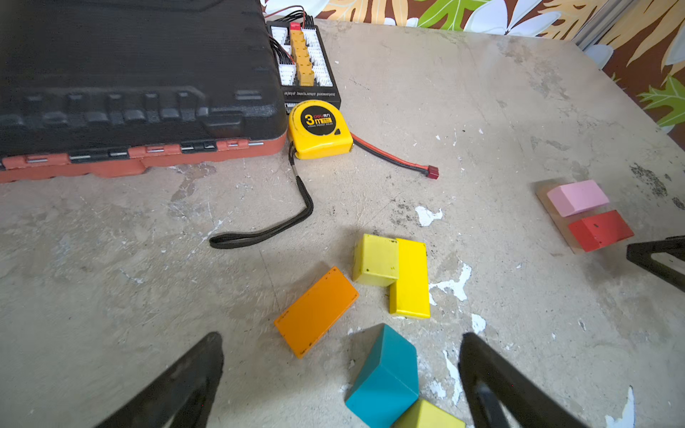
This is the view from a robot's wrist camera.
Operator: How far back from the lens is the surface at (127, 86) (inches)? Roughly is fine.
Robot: 7 in.
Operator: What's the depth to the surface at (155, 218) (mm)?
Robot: About 190 mm.
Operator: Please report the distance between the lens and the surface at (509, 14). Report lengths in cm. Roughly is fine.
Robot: It's 48 cm away.
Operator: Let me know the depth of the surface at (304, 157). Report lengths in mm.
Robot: The camera is 231 mm from the surface at (304, 157).
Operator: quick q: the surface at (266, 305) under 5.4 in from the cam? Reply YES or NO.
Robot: NO
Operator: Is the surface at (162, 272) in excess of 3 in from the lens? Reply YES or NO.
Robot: YES
